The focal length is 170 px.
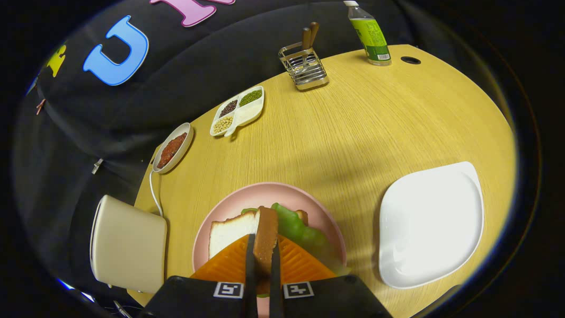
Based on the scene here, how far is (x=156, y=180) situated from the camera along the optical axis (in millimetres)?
452

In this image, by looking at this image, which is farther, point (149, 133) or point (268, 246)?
point (149, 133)

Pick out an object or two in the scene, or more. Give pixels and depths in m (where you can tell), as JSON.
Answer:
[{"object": "toaster", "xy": [129, 245], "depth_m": 0.170}, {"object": "bottle", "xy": [370, 34]}, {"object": "utensil rack", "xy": [303, 68], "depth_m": 0.334}, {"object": "pink plate", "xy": [219, 210], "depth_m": 0.228}, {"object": "table", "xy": [357, 125], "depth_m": 0.242}, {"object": "leafy greens", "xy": [300, 227]}]

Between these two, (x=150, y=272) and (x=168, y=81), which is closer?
(x=150, y=272)

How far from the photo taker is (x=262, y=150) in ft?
1.00

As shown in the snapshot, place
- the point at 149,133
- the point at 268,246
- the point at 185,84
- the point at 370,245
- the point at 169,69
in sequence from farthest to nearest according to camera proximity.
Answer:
the point at 149,133, the point at 185,84, the point at 169,69, the point at 370,245, the point at 268,246

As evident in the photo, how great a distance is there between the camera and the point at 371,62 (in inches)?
12.29

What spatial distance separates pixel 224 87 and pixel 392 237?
0.62 meters

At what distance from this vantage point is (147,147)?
686 millimetres

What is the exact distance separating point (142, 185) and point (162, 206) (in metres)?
0.29

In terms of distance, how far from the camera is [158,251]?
221mm

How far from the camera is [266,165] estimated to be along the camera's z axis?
0.909 feet

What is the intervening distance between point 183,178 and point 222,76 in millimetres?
392

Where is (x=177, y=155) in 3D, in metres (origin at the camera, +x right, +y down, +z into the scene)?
(-0.293, -0.015, 0.423)

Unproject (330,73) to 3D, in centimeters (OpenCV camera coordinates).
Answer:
(12.0, -23.4, 35.9)

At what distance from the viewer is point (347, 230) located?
167mm

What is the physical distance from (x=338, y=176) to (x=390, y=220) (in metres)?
0.09

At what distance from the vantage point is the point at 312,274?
0.08m
